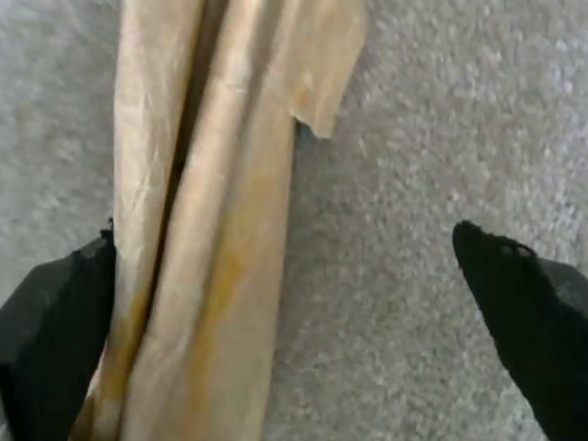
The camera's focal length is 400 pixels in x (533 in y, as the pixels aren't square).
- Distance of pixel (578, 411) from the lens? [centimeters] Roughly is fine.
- 8cm
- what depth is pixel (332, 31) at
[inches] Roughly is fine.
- 5in
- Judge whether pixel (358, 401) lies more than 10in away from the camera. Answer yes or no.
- no
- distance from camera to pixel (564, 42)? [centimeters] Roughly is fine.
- 15cm
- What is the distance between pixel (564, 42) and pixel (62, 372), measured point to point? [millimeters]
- 177mm
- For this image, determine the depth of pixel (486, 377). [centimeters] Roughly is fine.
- 15cm
